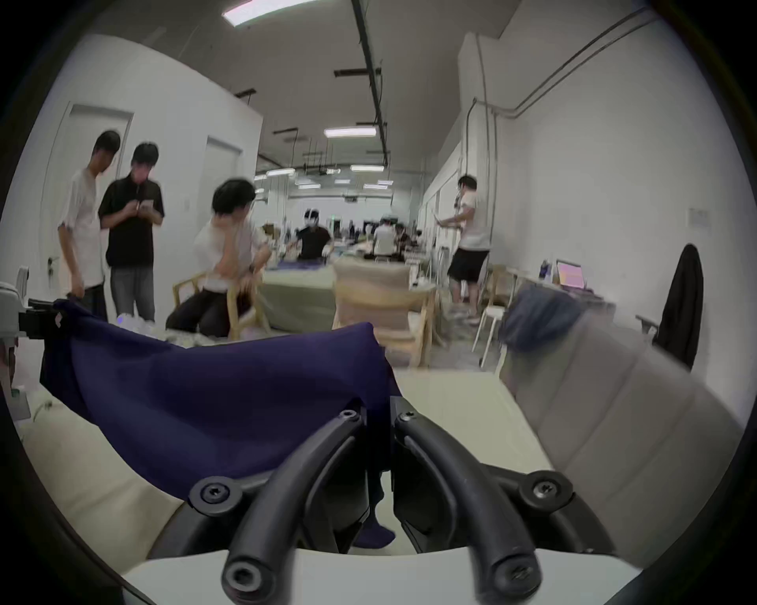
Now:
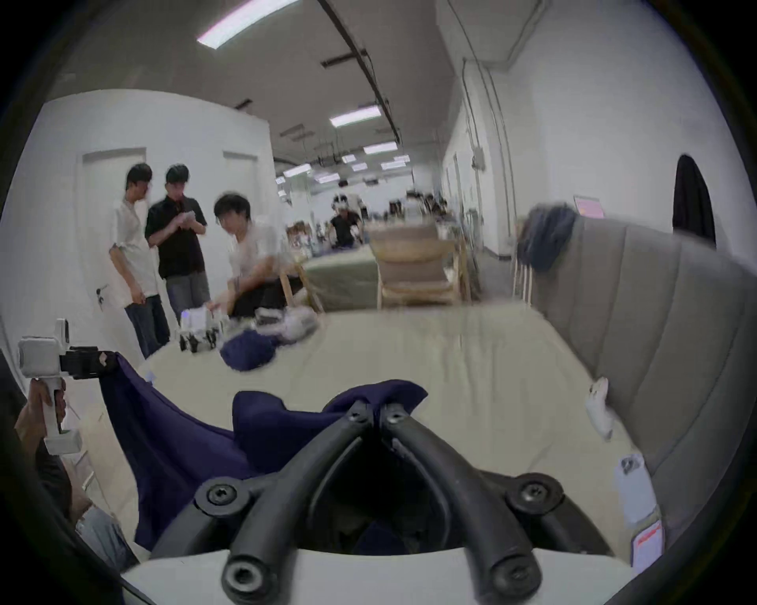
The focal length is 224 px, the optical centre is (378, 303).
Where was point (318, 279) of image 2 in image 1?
[273, 295]
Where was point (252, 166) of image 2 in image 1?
[234, 158]
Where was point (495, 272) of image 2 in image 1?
[458, 314]
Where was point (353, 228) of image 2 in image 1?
[324, 248]
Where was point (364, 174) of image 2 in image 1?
[345, 189]
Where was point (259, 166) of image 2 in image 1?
[241, 160]
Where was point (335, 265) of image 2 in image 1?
[294, 285]
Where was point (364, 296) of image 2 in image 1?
[318, 324]
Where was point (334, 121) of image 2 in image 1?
[328, 132]
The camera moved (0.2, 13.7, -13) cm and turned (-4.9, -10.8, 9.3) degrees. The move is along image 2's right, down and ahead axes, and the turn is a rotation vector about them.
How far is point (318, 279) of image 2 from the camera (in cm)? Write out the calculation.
In image 1: (273, 295)
Lens distortion: too large to triangulate
Depth by eye ≈ 212.6 cm
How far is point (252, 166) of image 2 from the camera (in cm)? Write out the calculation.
In image 1: (234, 158)
Lens distortion: too large to triangulate
Depth by eye ≈ 278.5 cm
